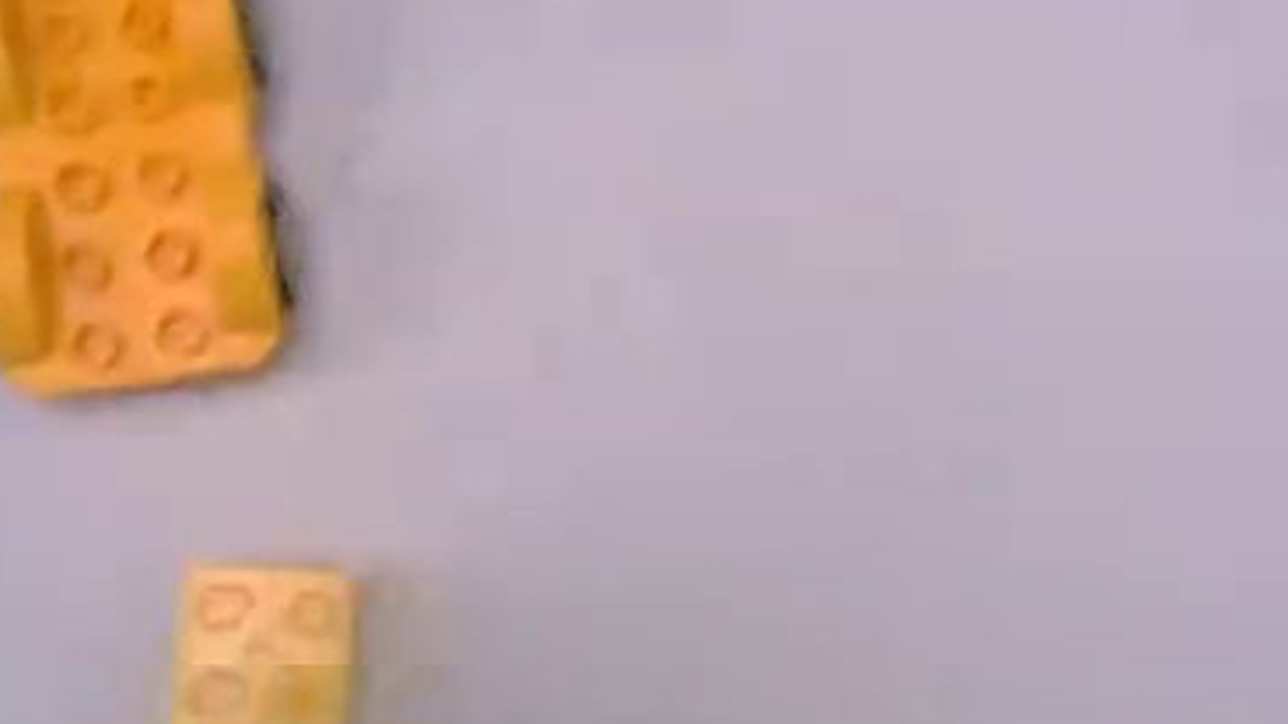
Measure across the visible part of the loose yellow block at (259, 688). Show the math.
True size ≈ 3.3 cm
Endpoints: (174, 684), (356, 693)
Size in the image = √((356 - 174)² + (693 - 684)²) = 182 px
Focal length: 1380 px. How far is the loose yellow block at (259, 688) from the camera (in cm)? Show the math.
Distance = focal length · true size / size in the image = 1380 · 3.3 / 182 = 25.0 cm
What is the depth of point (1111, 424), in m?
0.307
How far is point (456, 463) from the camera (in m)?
0.287
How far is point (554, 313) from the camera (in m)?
0.295
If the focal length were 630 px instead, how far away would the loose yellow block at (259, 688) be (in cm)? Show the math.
Distance = focal length · true size / size in the image = 630 · 3.3 / 182 = 11.4 cm
